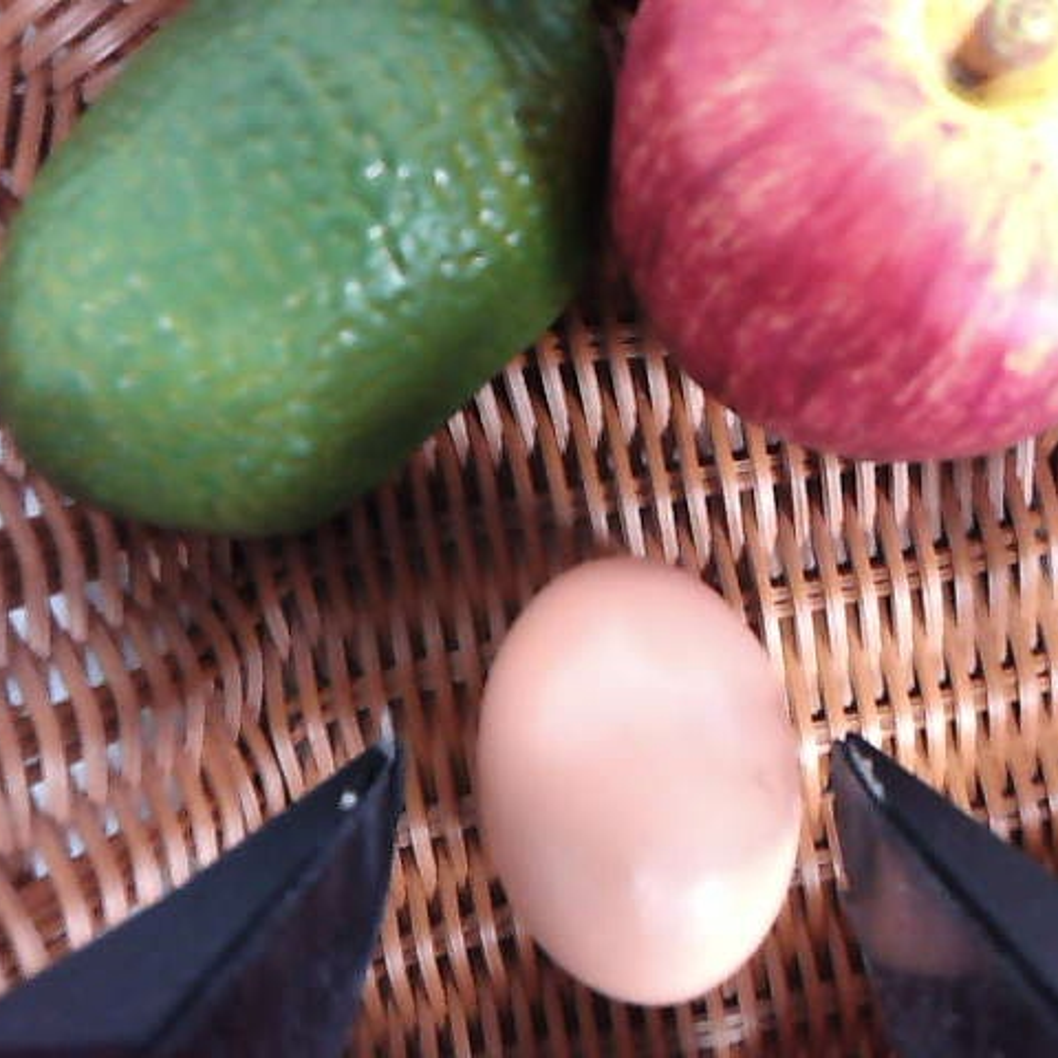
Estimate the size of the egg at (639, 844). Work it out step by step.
True span ≈ 5.7 cm
Edges: (639, 560), (639, 1001)
Span in pixels = 1001 − 560 = 441 px
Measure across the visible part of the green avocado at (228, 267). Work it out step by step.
True span ≈ 6.2 cm
Edges: (1, 267), (583, 267)
Span in pixels = 583 − 1 = 582 px
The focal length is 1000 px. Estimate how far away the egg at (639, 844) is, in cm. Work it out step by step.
Depth = focal length × true span ÷ span in pixels = 1000 × 5.7 ÷ 441 = 12.9 cm
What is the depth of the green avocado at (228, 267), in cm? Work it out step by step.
Depth = focal length × true span ÷ span in pixels = 1000 × 6.2 ÷ 582 = 10.7 cm
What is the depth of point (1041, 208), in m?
0.09
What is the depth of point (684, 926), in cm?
12.5
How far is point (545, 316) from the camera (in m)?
0.13
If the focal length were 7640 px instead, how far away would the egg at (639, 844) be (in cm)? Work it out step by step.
Depth = focal length × true span ÷ span in pixels = 7640 × 5.7 ÷ 441 = 98.7 cm
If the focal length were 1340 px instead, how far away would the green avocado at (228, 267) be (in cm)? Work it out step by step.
Depth = focal length × true span ÷ span in pixels = 1340 × 6.2 ÷ 582 = 14.3 cm
